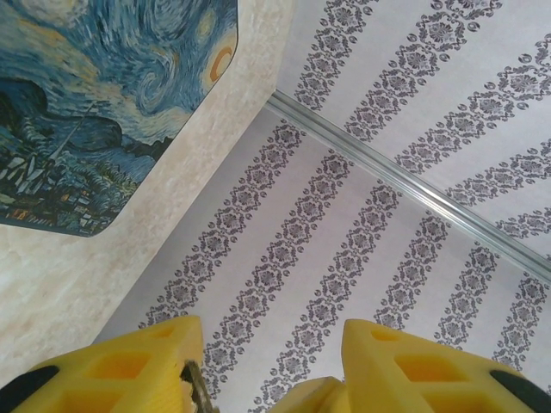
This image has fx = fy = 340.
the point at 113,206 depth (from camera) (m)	0.164
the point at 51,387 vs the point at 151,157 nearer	point at 51,387
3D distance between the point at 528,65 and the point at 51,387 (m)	0.582
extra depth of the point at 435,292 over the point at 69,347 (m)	0.279
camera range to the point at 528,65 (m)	0.441
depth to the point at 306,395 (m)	0.097
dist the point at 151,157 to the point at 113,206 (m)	0.031
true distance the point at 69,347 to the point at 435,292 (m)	0.705
